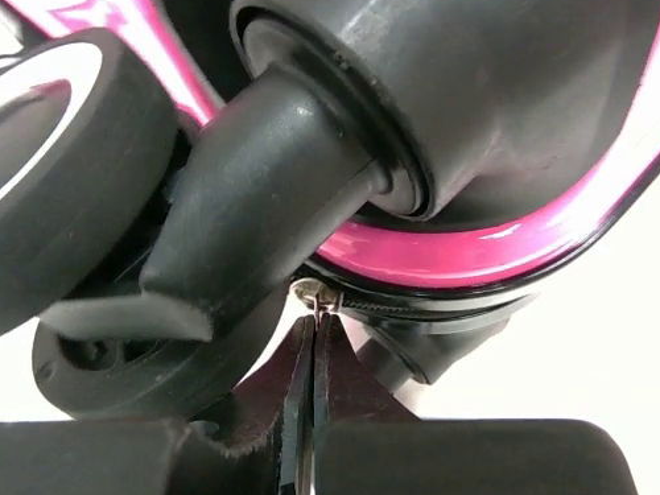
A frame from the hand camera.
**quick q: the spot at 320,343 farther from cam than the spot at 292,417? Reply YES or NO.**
YES

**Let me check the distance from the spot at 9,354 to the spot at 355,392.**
about 12.0 in

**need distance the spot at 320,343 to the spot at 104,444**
about 3.4 in

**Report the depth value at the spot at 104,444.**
about 1.2 in

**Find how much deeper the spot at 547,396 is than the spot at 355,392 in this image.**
about 6.6 in

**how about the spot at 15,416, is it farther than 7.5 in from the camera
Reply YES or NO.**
YES

